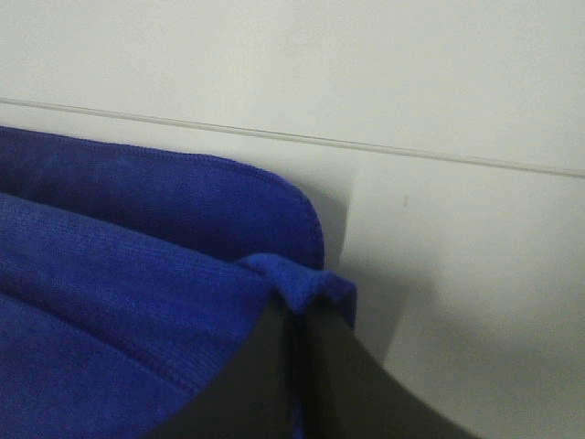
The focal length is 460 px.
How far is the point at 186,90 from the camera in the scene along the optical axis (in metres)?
0.190

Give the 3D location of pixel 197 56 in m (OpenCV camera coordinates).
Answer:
(-0.040, -0.061, 0.192)

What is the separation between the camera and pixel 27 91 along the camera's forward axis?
22.6 cm

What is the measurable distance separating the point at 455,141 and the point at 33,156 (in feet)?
0.604

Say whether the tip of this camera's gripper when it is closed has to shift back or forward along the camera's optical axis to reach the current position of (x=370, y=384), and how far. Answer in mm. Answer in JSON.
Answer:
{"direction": "back", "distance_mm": 46}

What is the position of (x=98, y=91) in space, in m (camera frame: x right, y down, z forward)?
(-0.088, -0.051, 0.208)

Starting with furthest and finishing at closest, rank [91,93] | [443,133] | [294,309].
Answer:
[91,93] → [443,133] → [294,309]

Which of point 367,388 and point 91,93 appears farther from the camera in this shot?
point 91,93

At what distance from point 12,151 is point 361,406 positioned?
8.37 inches

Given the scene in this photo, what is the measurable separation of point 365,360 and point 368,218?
0.071m

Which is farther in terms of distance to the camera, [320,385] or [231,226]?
[231,226]

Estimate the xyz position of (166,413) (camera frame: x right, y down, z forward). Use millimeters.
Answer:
(-42, 70, 153)

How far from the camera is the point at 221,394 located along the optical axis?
7.2 cm

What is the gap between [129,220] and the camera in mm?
186

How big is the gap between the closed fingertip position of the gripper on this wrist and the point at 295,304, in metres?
0.016

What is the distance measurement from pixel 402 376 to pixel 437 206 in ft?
0.169

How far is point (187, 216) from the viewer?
176mm

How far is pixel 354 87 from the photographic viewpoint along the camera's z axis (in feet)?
0.530

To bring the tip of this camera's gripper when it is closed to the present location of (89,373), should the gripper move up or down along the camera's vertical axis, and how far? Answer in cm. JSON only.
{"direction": "down", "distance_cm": 3.0}

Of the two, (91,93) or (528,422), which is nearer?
(528,422)

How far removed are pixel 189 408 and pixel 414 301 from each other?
86 millimetres

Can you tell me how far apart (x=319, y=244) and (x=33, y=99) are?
16.4 centimetres

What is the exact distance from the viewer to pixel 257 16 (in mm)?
185

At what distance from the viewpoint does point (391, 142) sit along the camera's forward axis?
0.152m

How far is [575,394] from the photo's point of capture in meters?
0.118

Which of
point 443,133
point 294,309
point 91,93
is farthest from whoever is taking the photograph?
point 91,93

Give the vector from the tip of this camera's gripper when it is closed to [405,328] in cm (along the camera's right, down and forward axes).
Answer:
(3.3, 0.6, 1.6)
